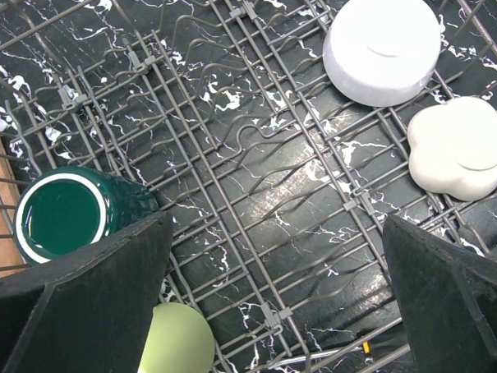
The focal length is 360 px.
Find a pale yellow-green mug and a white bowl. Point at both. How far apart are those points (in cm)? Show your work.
Pale yellow-green mug: at (178, 350), depth: about 27.3 cm
White bowl: at (381, 48), depth: about 29.8 cm
Gap across the image: about 29.3 cm
Depth gap = 29.8 - 27.3 = 2.5 cm
Distance = sqrt(gap across the image^2 + depth gap^2) = sqrt(29.3^2 + 2.5^2) = 29.4 cm
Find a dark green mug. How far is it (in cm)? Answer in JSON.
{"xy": [79, 204], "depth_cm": 26.5}
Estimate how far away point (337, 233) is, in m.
0.34
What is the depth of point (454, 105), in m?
0.31
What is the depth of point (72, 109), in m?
0.38
